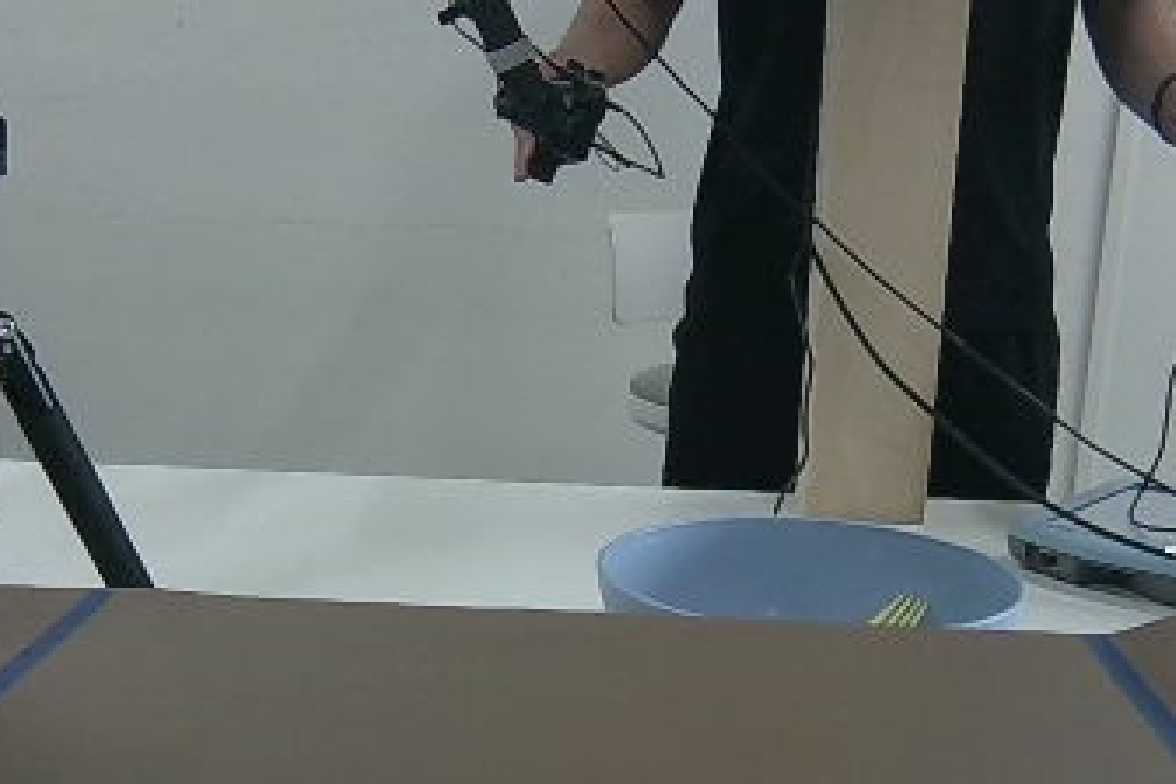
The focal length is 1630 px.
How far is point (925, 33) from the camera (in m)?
1.153
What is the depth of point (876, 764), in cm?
51.9
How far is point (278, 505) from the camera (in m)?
1.221
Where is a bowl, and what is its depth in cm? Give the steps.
Pixel: (712, 568)
Opposite edges: (599, 561), (1019, 579)
Apparent span = sqrt((1019 - 599)**2 + (579 - 561)**2) = 420 px
True span ~ 19.6 cm
Distance = focal length * true span / apparent span = 1630 * 19.6 / 420 = 76.1 cm
